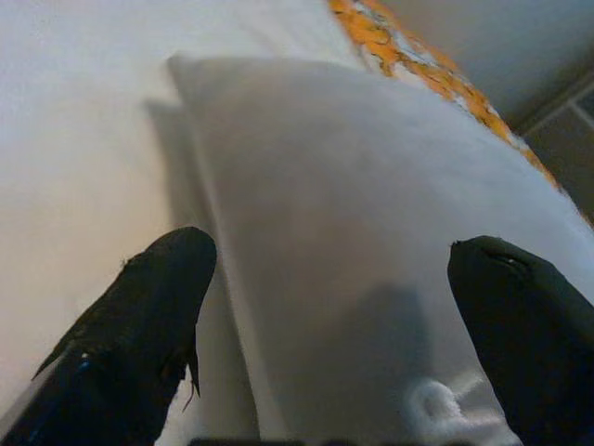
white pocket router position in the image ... not in the image
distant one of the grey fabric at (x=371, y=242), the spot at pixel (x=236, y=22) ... spot at pixel (x=236, y=22)
